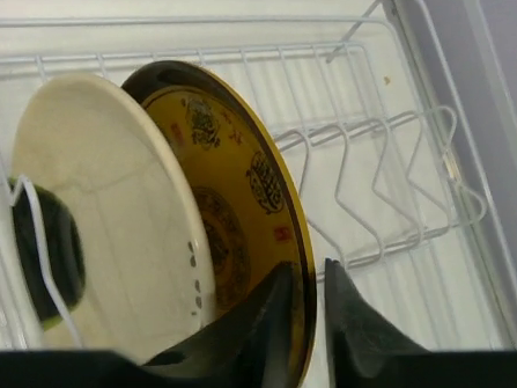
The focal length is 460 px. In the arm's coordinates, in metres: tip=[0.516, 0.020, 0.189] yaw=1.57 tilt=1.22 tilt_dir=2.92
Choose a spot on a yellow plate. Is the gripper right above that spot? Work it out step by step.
Yellow plate: pixel (241, 181)
Spot straight below the gripper: (302, 273)
Offset right in the picture ≈ -0.015 m
Offset up in the picture ≈ 0.036 m
Picture right, in the arm's axes = (cos(yaw), sin(yaw)) = (cos(1.57), sin(1.57)) = (0.001, 1.000)
Picture up, in the arm's axes = (-sin(yaw), cos(yaw)) = (-1.000, 0.001)
Move = offset right · picture right + offset up · picture up = -0.015 · (0.001, 1.000) + 0.036 · (-1.000, 0.001) = (-0.036, -0.015) m
New position = tip + move = (0.516, 0.020) + (-0.036, -0.015) = (0.480, 0.005) m
Length of the move = √((-0.036)² + (-0.015)²) = 0.039 m
Lined up (within 0.02 m)? 0.039 ≥ 0.02, so no
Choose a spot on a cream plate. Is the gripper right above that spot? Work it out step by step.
Cream plate: pixel (88, 146)
Spot straight below the gripper: (302, 273)
Offset right in the picture ≈ -0.066 m
Offset up in the picture ≈ 0.057 m
Picture right, in the arm's axes = (cos(yaw), sin(yaw)) = (cos(1.57), sin(1.57)) = (0.001, 1.000)
Picture up, in the arm's axes = (-sin(yaw), cos(yaw)) = (-1.000, 0.001)
Move = offset right · picture right + offset up · picture up = -0.066 · (0.001, 1.000) + 0.057 · (-1.000, 0.001) = (-0.057, -0.066) m
New position = tip + move = (0.516, 0.020) + (-0.057, -0.066) = (0.459, -0.046) m
Length of the move = √((-0.057)² + (-0.066)²) = 0.087 m
Lined up (within 0.02 m)? 0.087 ≥ 0.02, so no
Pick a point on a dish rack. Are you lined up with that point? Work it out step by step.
Dish rack: pixel (283, 12)
Spot straight below the gripper: (302, 273)
Offset right in the picture ≈ 0.058 m, ignoring height (the point only appears left of the landing spot because of the viewpoint)
Offset up in the picture ≈ 0.232 m
Picture right, in the arm's axes = (cos(yaw), sin(yaw)) = (cos(1.57), sin(1.57)) = (0.001, 1.000)
Picture up, in the arm's axes = (-sin(yaw), cos(yaw)) = (-1.000, 0.001)
Move = offset right · picture right + offset up · picture up = 0.058 · (0.001, 1.000) + 0.232 · (-1.000, 0.001) = (-0.232, 0.058) m
New position = tip + move = (0.516, 0.020) + (-0.232, 0.058) = (0.284, 0.078) m
Length of the move = √((-0.232)² + 0.058²) = 0.239 m
Lined up (within 0.02 m)? 0.239 ≥ 0.02, so no
